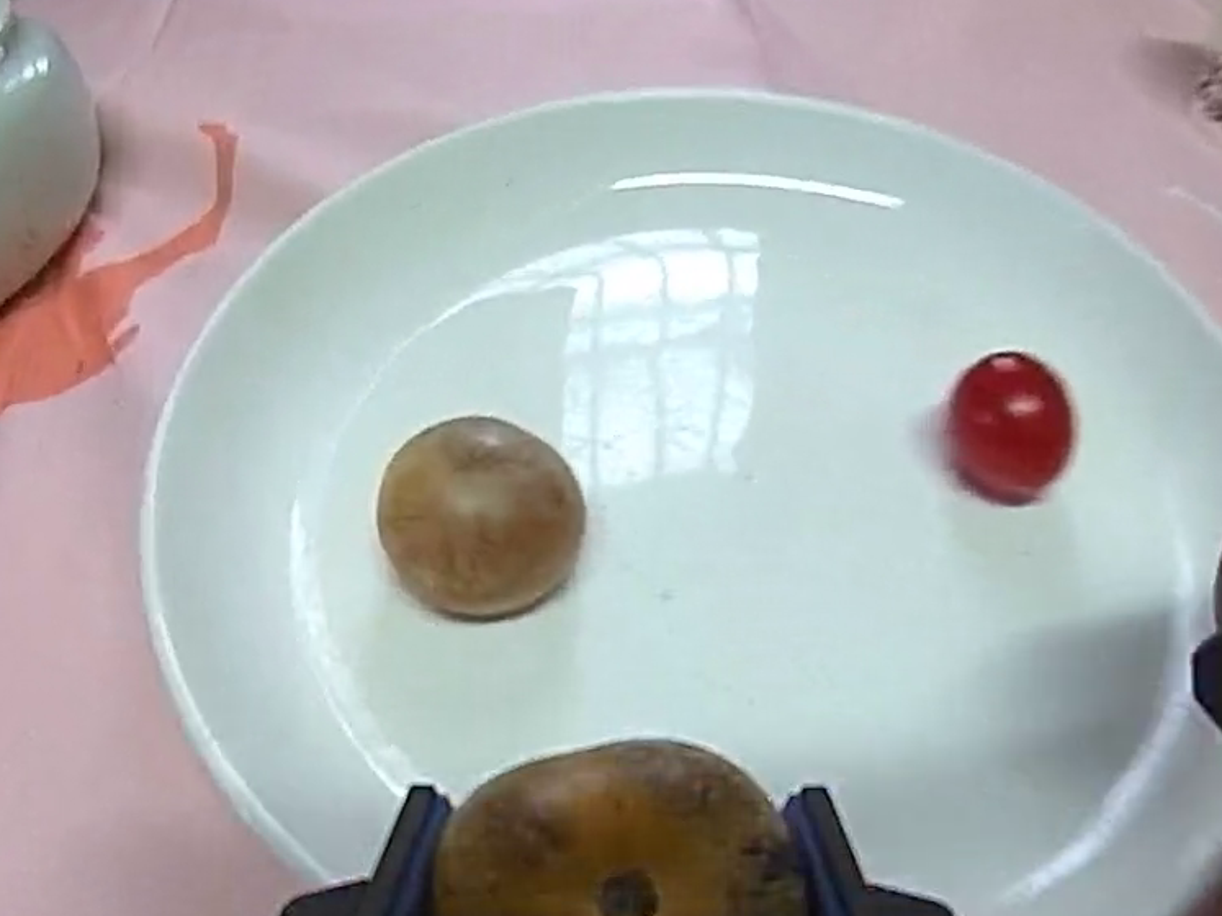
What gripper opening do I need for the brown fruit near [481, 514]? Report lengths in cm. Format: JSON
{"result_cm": 4.0}
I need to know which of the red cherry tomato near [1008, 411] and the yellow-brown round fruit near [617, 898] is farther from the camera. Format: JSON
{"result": "red cherry tomato"}
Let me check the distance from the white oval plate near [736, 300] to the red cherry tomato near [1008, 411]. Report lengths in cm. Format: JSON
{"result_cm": 8.2}
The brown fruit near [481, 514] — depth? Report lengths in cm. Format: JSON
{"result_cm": 18.8}
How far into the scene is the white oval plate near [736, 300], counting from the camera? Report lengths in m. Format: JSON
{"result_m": 0.258}
